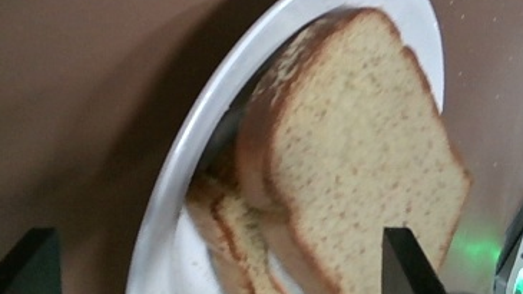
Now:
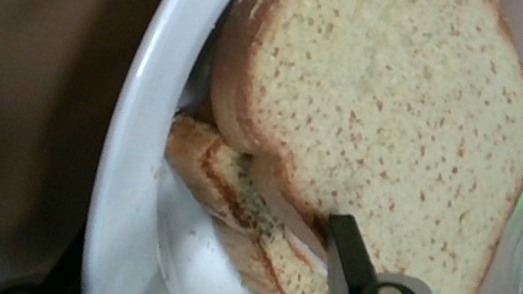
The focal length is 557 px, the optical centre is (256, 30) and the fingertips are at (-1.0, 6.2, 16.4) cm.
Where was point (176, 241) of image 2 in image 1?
[183, 269]
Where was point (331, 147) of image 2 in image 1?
[323, 202]
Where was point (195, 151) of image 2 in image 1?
[207, 199]
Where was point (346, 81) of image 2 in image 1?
[332, 152]
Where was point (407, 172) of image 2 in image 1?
[372, 224]
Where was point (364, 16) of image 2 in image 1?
[343, 104]
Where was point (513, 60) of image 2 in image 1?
[443, 138]
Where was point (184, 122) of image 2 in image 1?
[199, 177]
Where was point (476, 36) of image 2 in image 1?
[418, 120]
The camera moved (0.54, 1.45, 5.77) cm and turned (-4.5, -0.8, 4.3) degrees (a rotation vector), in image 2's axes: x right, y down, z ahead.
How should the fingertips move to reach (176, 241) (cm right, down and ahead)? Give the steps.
Same point in image 1: (183, 269)
Lens distortion: small
With the camera's turn undone = (183, 269) rotated by (4.5, 0.8, -4.3) degrees = (209, 223)
Parallax in x = 209 - 176 = 33 px
Pixels from centre = 209 - 256 = -47 px
Depth = (focal length * move right - pixels from centre * move ahead) / parallax = (557 * 0.54 - (-47) * 5.77) / 33 = (300.78 - (-271.19)) / 33 = 571.97 / 33 = 17.3 cm
Right of the camera = (x - centre x) * depth / focal length = (176 - 256) * 17.3 / 557 = -2.5 cm
Down from the camera = (y - centre y) * depth / focal length = (241 - 30) * 17.3 / 557 = 6.6 cm
Offset = (right, down, depth) - fingertips = (-2.5, 6.6, 17.3) - (-1.0, 6.2, 16.4) = (-1.5, 0.4, 0.9) cm
Between the fingers? maybe
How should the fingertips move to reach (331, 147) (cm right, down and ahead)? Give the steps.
Same point in image 1: (323, 202)
Lens distortion: small
With the camera's turn undone = (323, 202) rotated by (4.5, 0.8, -4.3) degrees = (340, 150)
Parallax in x = 340 - 331 = 9 px, too small to triangulate
Estimated depth ~ 14.6 cm
Right of the camera = (x - centre x) * depth / focal length = (331 - 256) * 14.6 / 557 = 2.0 cm
Down from the camera = (y - centre y) * depth / focal length = (147 - 30) * 14.6 / 557 = 3.1 cm
Offset = (right, down, depth) - fingertips = (2.0, 3.1, 14.6) - (-1.0, 6.2, 16.4) = (3.0, -3.1, -1.8) cm
Between the fingers? no
